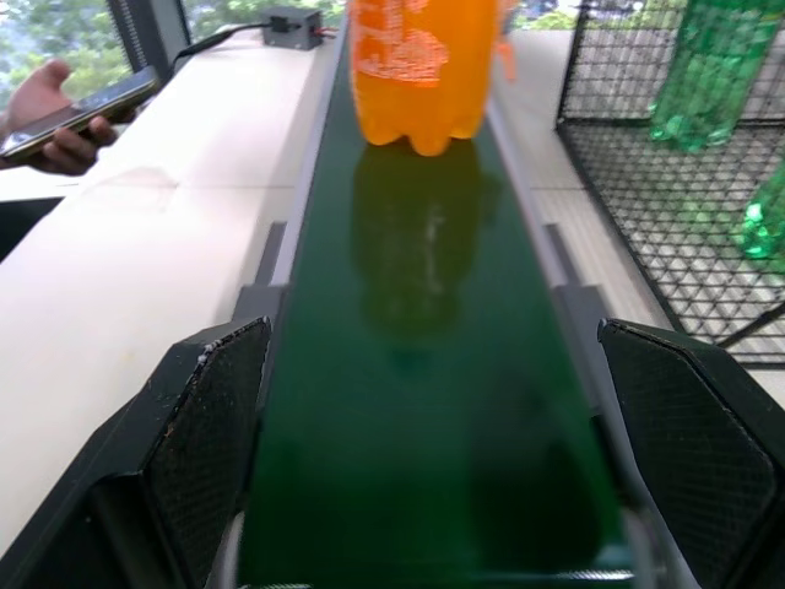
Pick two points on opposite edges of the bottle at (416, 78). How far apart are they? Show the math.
Actual size: about 5.9 cm
Edges: (351, 78), (488, 78)
Apparent size = 488 - 351 = 137 px
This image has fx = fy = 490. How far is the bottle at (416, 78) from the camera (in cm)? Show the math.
Depth = focal length * actual size / apparent size = 490 * 5.9 / 137 = 21.1 cm
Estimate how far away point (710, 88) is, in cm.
31.4
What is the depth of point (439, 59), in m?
0.192
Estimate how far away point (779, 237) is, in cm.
23.9
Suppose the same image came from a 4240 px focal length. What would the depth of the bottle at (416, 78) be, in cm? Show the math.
Depth = focal length * actual size / apparent size = 4240 * 5.9 / 137 = 182.6 cm
